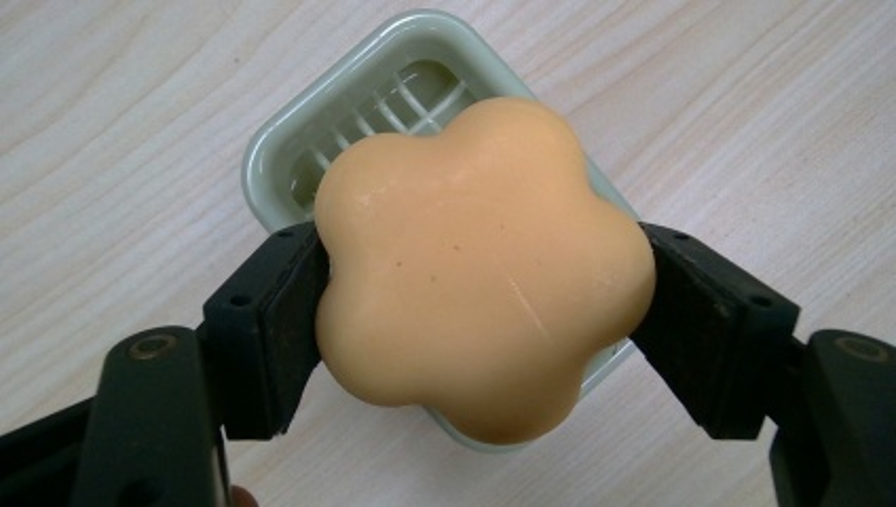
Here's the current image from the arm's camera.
Distance of the flower-shaped soap near (493, 279) from the lens? ~0.078 m
What width must the gripper clear to close on the flower-shaped soap near (493, 279)? ~0.057 m
